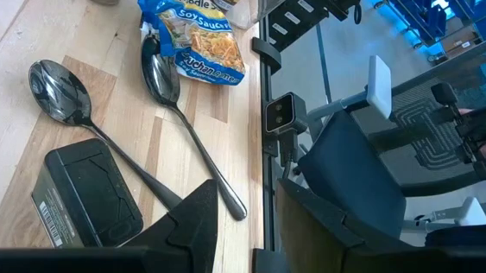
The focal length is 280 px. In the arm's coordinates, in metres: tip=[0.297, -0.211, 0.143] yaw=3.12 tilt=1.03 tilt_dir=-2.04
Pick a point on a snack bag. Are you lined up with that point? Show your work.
Snack bag: pixel (182, 14)
Going straight down, the gripper lands at: (124, 248)
Error right in the image: about 0.001 m
Error up in the image: about 0.226 m
Image right, in the arm's axes = (cos(yaw), sin(yaw)) = (cos(3.12), sin(3.12)) = (-1.000, 0.022)
Image up, in the arm's axes = (-sin(yaw), cos(yaw)) = (-0.022, -1.000)
Move = error right * image right + error up * image up = 0.001 * (-1.000, 0.022) + 0.226 * (-0.022, -1.000) = (-0.006, -0.226) m
Goal = tip + move = (0.297, -0.211) + (-0.006, -0.226) = (0.291, -0.437) m
Distance to move = sqrt((-0.006)^2 + (-0.226)^2) = 0.226 m
Lined up (within 0.02 m)? 0.226 >= 0.02, so no
